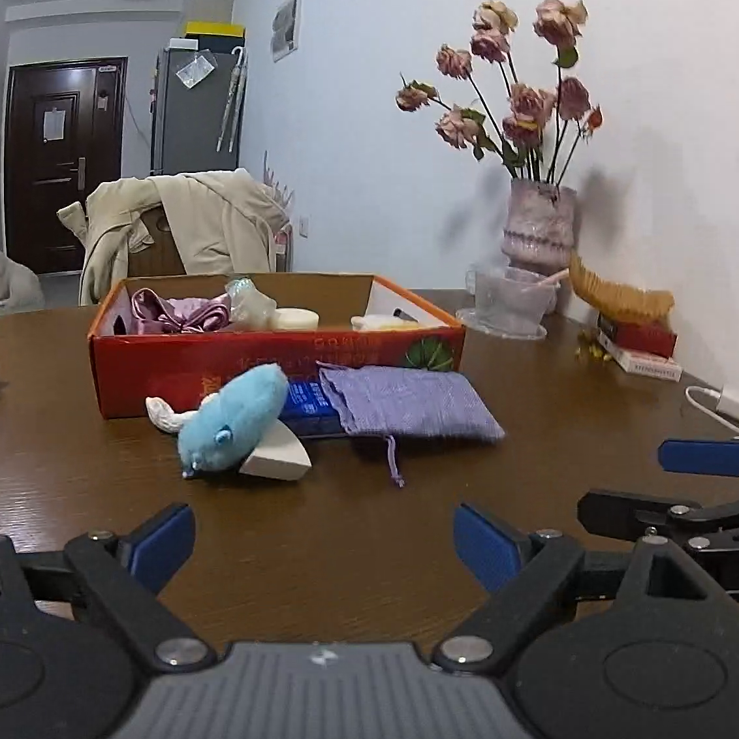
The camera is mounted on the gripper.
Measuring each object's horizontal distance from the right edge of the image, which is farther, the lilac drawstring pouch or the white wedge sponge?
the white wedge sponge

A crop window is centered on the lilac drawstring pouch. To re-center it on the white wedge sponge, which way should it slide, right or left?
left

